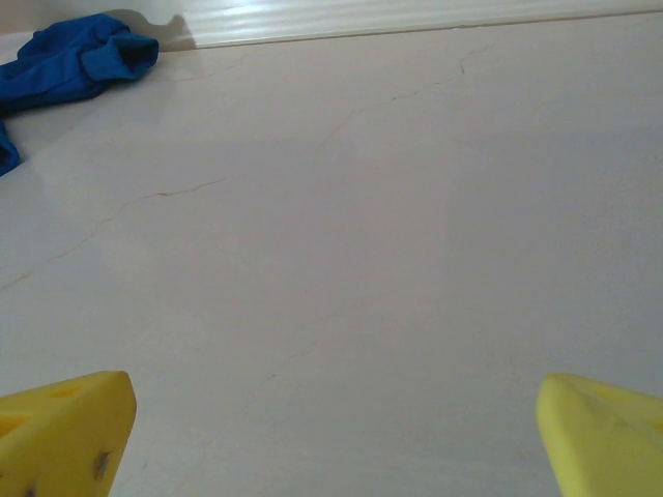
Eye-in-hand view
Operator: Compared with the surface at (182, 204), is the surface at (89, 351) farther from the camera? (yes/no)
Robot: no
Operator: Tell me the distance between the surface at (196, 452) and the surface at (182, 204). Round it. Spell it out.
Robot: sixteen centimetres
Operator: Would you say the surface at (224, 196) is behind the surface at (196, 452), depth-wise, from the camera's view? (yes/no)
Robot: yes
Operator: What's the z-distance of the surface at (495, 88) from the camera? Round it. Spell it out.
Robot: thirty-one centimetres
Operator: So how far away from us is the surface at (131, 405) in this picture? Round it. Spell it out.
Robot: nine centimetres
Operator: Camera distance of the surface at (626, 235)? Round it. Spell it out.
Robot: twenty-one centimetres
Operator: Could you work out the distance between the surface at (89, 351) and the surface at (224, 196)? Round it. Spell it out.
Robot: twelve centimetres
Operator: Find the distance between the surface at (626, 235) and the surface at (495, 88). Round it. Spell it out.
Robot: sixteen centimetres
